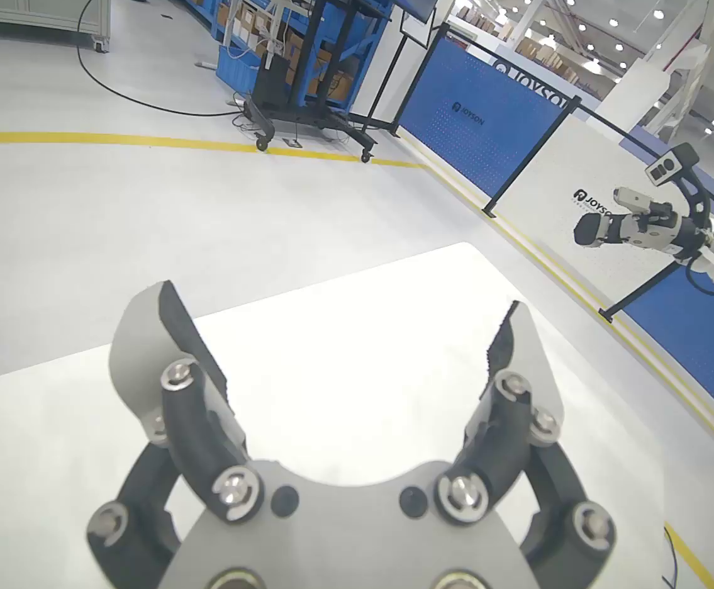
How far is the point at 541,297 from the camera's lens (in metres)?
2.289

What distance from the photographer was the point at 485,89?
9.209ft

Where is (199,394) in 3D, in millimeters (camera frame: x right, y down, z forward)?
(-40, 26, 76)

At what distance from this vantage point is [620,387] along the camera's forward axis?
1921 mm

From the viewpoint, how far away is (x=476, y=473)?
0.211ft

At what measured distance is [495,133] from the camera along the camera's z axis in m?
2.843

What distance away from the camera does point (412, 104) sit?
10.957ft

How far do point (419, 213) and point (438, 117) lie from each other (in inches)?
63.42

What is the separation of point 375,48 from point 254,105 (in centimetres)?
146.4

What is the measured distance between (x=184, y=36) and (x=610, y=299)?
4894 millimetres

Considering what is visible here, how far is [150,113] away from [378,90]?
7.219ft

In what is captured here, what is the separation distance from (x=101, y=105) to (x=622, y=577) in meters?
2.484

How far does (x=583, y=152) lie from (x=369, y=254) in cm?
221.7

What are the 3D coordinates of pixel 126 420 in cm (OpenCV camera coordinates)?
(-17.4, 9.6, 21.9)

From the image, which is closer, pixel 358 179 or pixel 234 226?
pixel 234 226

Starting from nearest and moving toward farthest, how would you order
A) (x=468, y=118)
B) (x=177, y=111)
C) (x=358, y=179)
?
(x=177, y=111)
(x=358, y=179)
(x=468, y=118)

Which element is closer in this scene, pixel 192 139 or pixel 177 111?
pixel 192 139

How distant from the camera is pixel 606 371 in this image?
196.4cm

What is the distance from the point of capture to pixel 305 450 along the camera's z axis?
267 mm

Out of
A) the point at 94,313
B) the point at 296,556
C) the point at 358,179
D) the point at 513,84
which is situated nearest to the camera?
the point at 296,556

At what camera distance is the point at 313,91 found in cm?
252.2

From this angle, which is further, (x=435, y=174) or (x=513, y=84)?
(x=435, y=174)

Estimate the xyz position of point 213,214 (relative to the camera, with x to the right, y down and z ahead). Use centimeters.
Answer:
(-64.0, -35.5, 131.7)
